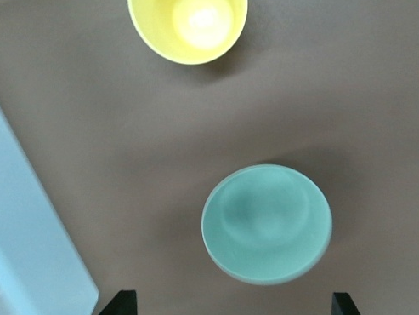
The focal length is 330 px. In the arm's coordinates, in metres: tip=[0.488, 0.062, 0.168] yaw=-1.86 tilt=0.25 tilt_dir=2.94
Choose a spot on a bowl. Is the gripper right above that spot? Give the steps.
Bowl: at (267, 223)
Going straight down, the gripper lands at: (242, 176)
Gap right in the picture: about 0.025 m
Gap up in the picture: about -0.054 m
Picture right, in the arm's axes = (cos(yaw), sin(yaw)) = (cos(-1.86), sin(-1.86)) = (-0.285, -0.958)
Picture up, in the arm's axes = (-sin(yaw), cos(yaw)) = (0.958, -0.285)
Move = gap right * picture right + gap up * picture up = 0.025 * (-0.285, -0.958) + (-0.054) * (0.958, -0.285) = (-0.059, -0.009) m
Goal = tip + move = (0.488, 0.062) + (-0.059, -0.009) = (0.429, 0.053) m
Distance to move = sqrt((-0.059)^2 + (-0.009)^2) = 0.060 m
Lined up (within 0.02 m)? 0.060 >= 0.02, so no
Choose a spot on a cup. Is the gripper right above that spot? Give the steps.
Cup: at (188, 8)
Going straight down, the gripper lands at: (242, 176)
Gap right in the picture: about -0.040 m
Gap up in the picture: about 0.156 m
Picture right, in the arm's axes = (cos(yaw), sin(yaw)) = (cos(-1.86), sin(-1.86)) = (-0.285, -0.958)
Picture up, in the arm's axes = (-sin(yaw), cos(yaw)) = (0.958, -0.285)
Move = gap right * picture right + gap up * picture up = -0.040 * (-0.285, -0.958) + 0.156 * (0.958, -0.285) = (0.161, -0.006) m
Goal = tip + move = (0.488, 0.062) + (0.161, -0.006) = (0.649, 0.056) m
Distance to move = sqrt(0.161^2 + (-0.006)^2) = 0.161 m
Lined up (within 0.02 m)? 0.161 >= 0.02, so no
